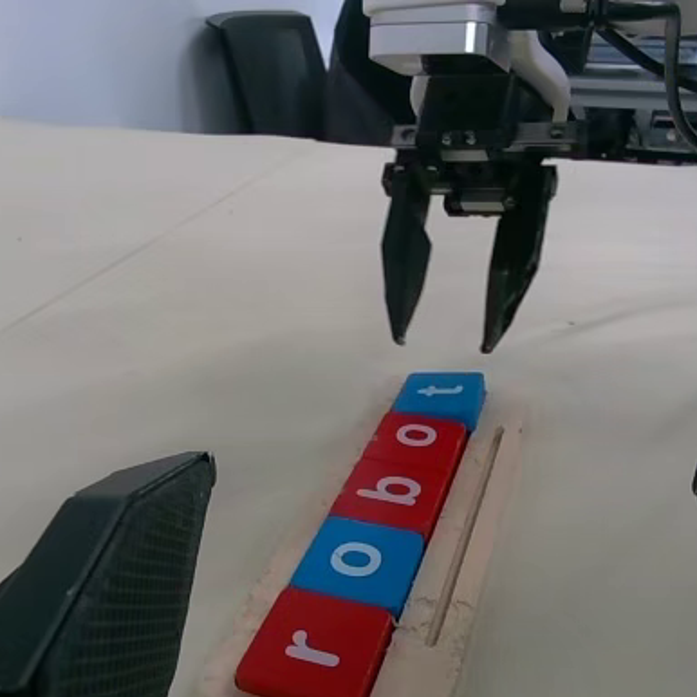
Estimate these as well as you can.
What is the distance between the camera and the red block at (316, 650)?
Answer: 18 centimeters
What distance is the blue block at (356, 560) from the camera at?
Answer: 21 centimeters
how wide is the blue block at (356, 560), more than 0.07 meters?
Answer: no
